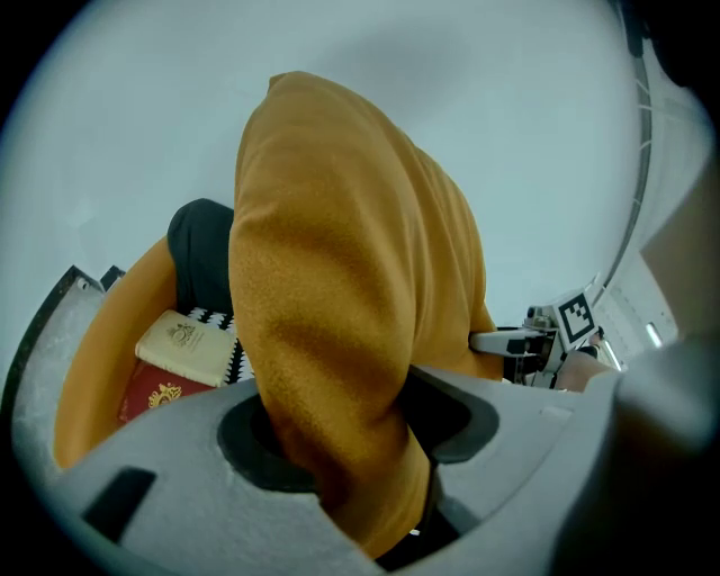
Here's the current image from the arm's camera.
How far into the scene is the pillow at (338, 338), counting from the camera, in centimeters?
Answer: Looks like 5.8 cm.
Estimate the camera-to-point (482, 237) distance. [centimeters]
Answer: The camera is 55.9 cm from point (482, 237).
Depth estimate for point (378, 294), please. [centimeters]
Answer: It's roughly 6.6 cm from the lens.
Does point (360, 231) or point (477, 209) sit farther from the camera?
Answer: Point (477, 209) is more distant.
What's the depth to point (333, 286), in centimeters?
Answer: It's about 6.0 cm away.
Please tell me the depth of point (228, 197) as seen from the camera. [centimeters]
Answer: I'd say 35.5 cm.
